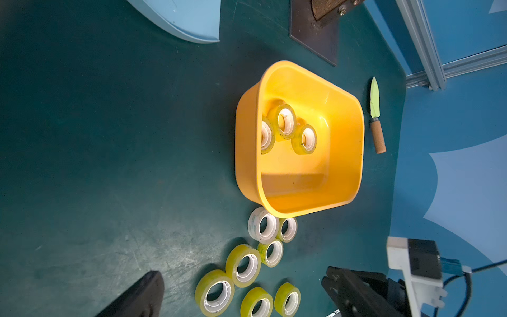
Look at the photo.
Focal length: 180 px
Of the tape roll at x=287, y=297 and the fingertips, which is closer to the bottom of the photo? The tape roll at x=287, y=297
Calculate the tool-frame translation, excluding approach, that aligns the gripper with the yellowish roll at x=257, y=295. Right 1.1 cm / down 18.0 cm
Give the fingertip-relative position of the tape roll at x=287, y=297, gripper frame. Right 6.5 cm / down 23.8 cm / forward 11.9 cm
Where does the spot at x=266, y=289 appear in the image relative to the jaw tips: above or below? Below
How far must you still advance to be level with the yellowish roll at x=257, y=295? ~9.0 cm
